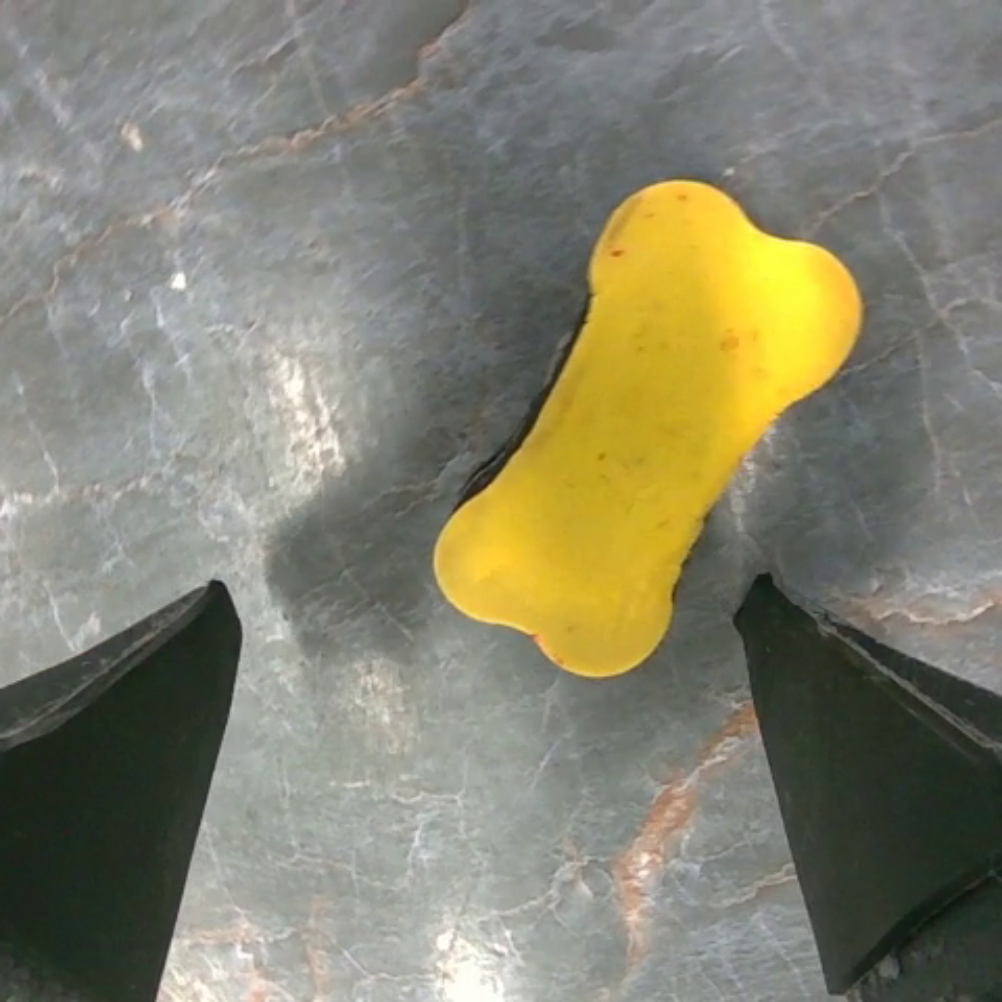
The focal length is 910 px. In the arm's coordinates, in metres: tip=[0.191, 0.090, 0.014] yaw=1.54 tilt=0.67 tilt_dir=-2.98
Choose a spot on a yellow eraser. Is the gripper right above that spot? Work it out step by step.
Yellow eraser: at (723, 314)
Going straight down, the gripper lands at: (491, 605)
Error right in the image ~ 0.034 m
Error up in the image ~ 0.048 m
Image right, in the arm's axes = (cos(yaw), sin(yaw)) = (cos(1.54), sin(1.54)) = (0.031, 1.000)
Image up, in the arm's axes = (-sin(yaw), cos(yaw)) = (-1.000, 0.031)
Move = error right * image right + error up * image up = 0.034 * (0.031, 1.000) + 0.048 * (-1.000, 0.031) = (-0.047, 0.035) m
Goal = tip + move = (0.191, 0.090) + (-0.047, 0.035) = (0.144, 0.125) m
Distance to move = sqrt((-0.047)**2 + 0.035**2) = 0.059 m
Lined up (within 0.02 m)? 0.059 >= 0.02, so no
